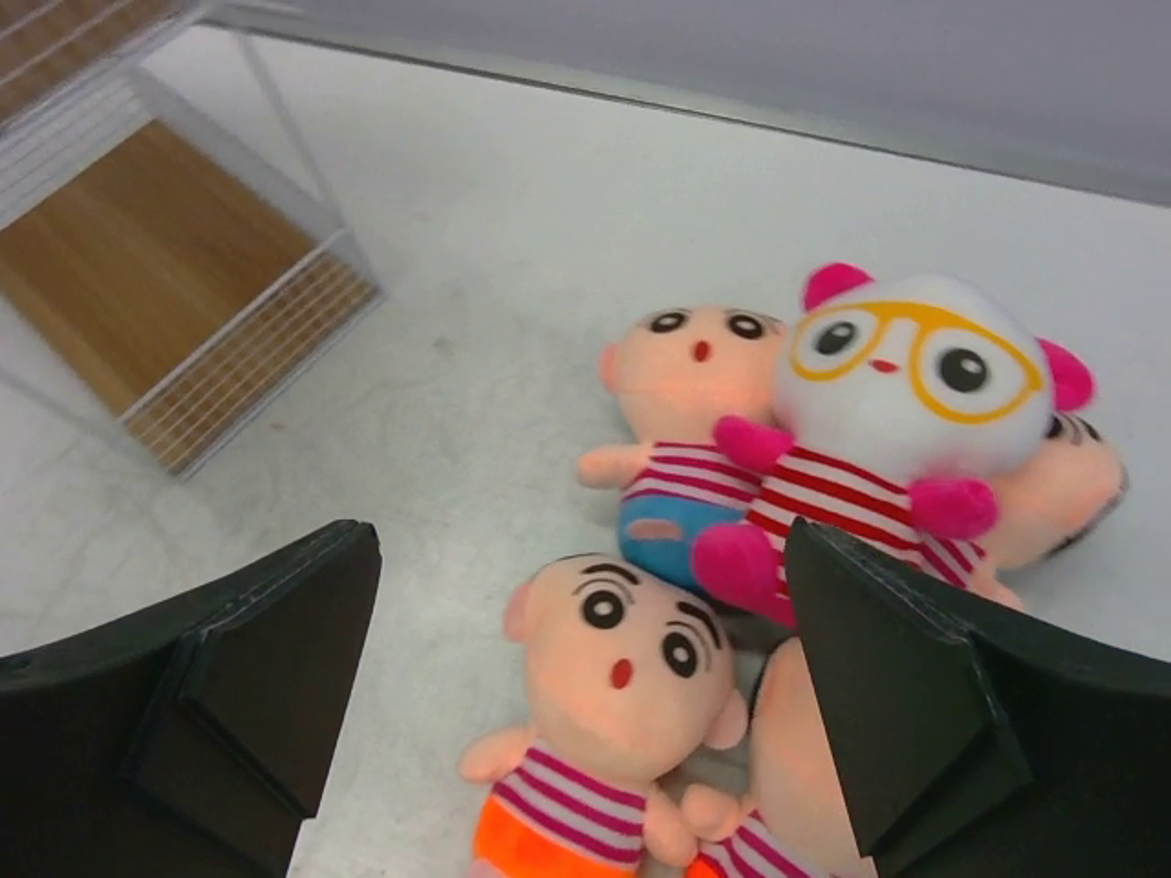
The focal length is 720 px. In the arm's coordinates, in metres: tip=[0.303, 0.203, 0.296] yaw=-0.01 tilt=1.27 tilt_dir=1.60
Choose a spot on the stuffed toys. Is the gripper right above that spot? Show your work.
Stuffed toys: at (623, 668)
Going straight down, the gripper lands at: (619, 645)
Gap right in the picture ≈ 0.001 m
Gap up in the picture ≈ -0.010 m
Picture right, in the arm's axes = (cos(yaw), sin(yaw)) = (cos(-0.01), sin(-0.01)) = (1.000, -0.010)
Picture up, in the arm's axes = (-sin(yaw), cos(yaw)) = (0.010, 1.000)
Move = gap right × picture right + gap up × picture up = 0.001 × (1.000, -0.010) + (-0.010) × (0.010, 1.000) = (0.001, -0.010) m
New position = tip + move = (0.303, 0.203) + (0.001, -0.010) = (0.304, 0.193) m
Length of the move = √(0.001² + (-0.010)²) = 0.010 m
Lined up (within 0.02 m)? 0.010 < 0.02, so yes
